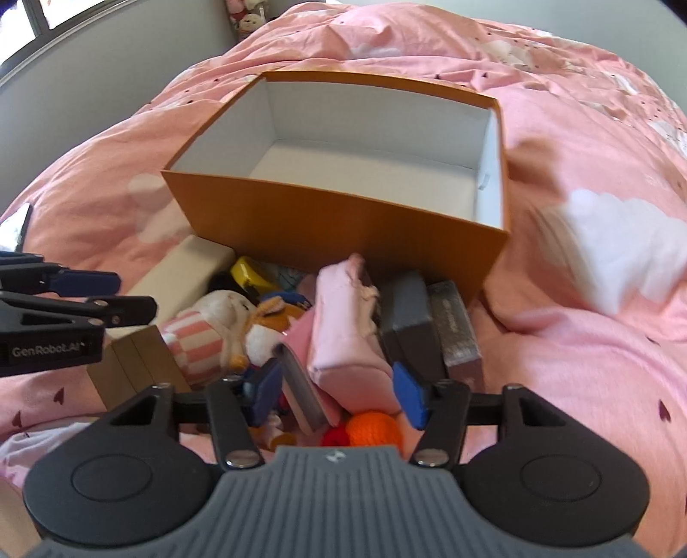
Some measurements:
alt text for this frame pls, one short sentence A robot gripper faces a pile of small toys, pouches and boxes beside an open container on a bed.
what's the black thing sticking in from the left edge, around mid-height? another robot gripper, labelled GenRobot
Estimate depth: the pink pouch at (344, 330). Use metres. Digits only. 0.193
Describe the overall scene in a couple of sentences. The camera looks over a gripper at a bed with rumpled pink patterned bedding. An empty open box sits on it, with a jumble of plush toys, small boxes and a pink pouch in front. Part of another robot arm reaches in from the left, and a window is visible at the upper left.
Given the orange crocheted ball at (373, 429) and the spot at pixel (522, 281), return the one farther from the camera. spot at pixel (522, 281)
